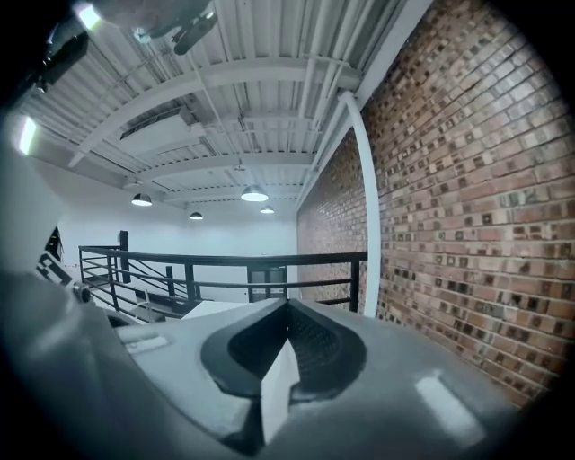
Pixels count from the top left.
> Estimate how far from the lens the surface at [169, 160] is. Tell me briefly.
That's 237 cm.
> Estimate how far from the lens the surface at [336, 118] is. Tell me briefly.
That's 128 cm.
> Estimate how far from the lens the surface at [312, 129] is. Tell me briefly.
That's 161 cm.
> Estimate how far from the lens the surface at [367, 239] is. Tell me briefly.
That's 117 cm.
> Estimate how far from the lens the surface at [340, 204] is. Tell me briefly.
That's 173 cm.
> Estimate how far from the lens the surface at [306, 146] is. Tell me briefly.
That's 256 cm.
